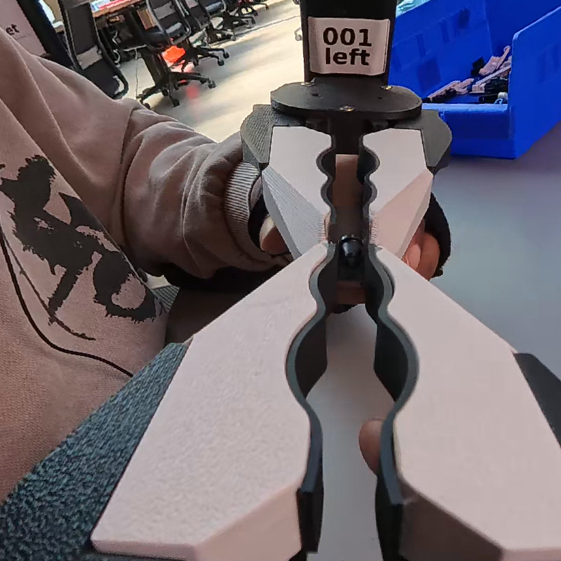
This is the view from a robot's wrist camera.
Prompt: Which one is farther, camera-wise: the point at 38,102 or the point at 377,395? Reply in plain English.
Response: My answer is the point at 38,102.

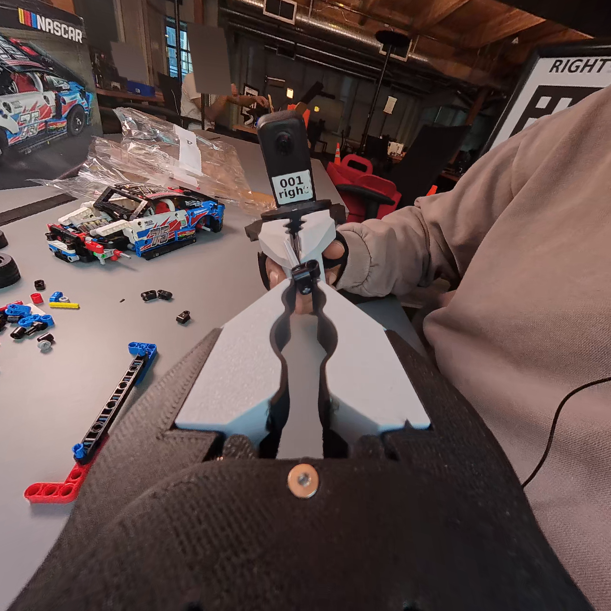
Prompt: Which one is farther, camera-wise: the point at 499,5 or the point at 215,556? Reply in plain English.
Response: My answer is the point at 499,5.

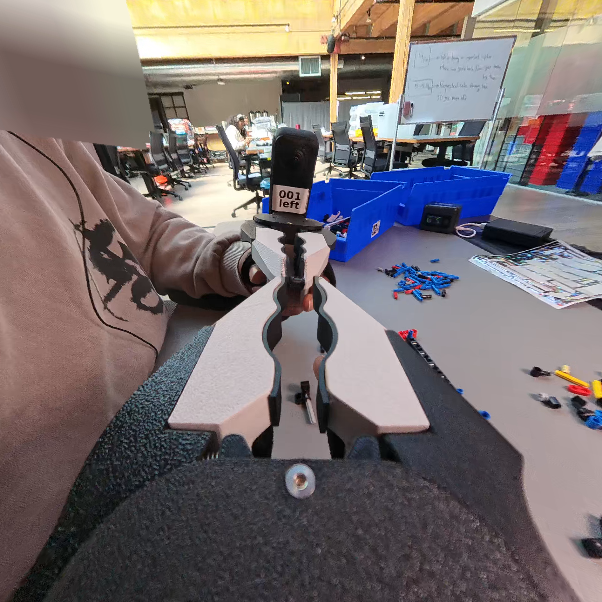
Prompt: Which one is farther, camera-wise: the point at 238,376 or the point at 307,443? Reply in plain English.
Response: My answer is the point at 307,443.

